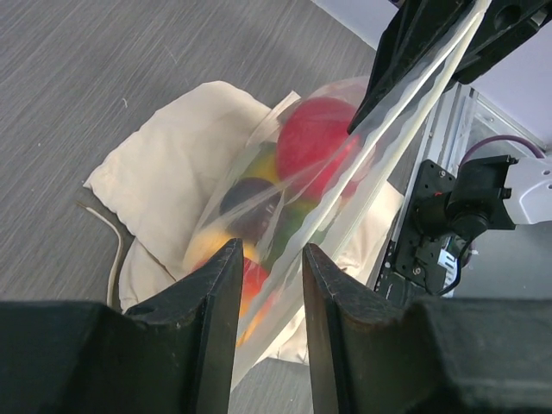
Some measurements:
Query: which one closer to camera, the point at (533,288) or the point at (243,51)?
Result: The point at (243,51)
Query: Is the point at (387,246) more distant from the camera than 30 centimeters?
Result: Yes
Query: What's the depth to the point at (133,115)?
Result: 39.8 centimeters
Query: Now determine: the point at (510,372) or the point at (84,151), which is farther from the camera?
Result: The point at (84,151)
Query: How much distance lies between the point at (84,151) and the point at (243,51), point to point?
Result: 25.3 centimeters
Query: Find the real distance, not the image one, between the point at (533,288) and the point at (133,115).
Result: 68.7 centimeters
